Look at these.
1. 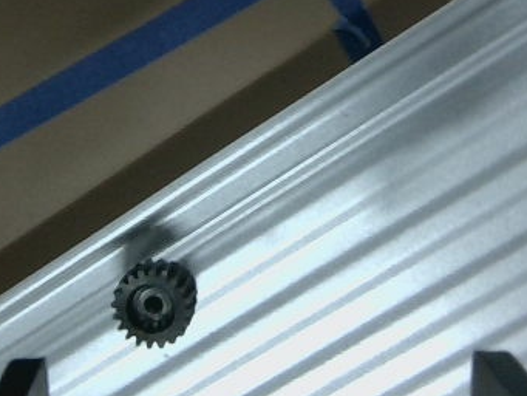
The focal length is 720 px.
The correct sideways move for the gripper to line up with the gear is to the left.
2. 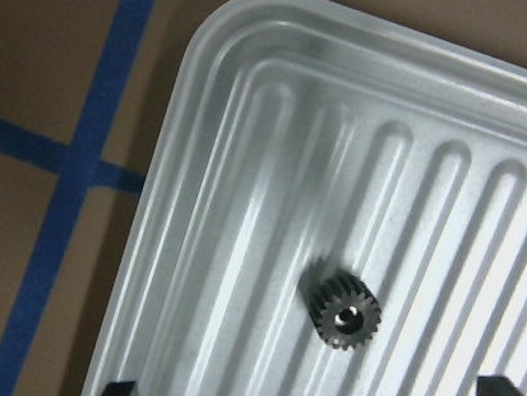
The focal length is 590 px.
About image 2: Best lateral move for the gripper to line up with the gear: right.
